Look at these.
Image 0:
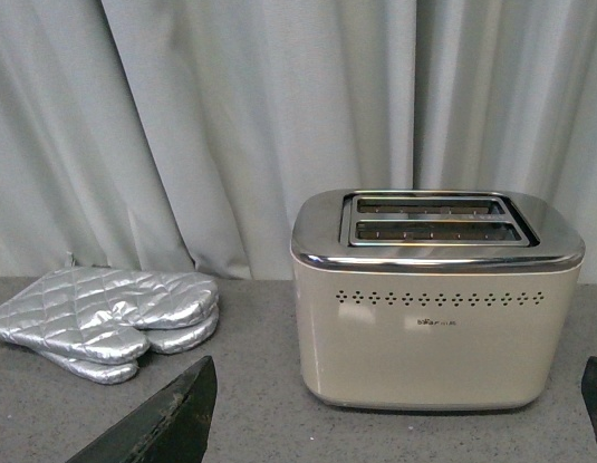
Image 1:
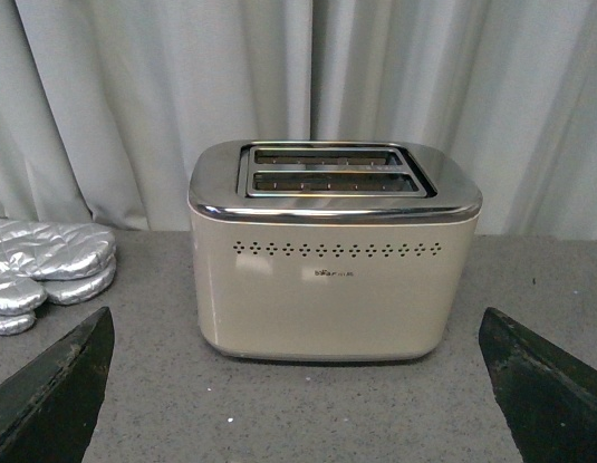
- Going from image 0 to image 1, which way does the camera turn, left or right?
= right
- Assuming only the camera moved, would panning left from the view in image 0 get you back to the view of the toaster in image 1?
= no
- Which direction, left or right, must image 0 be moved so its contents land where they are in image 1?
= left
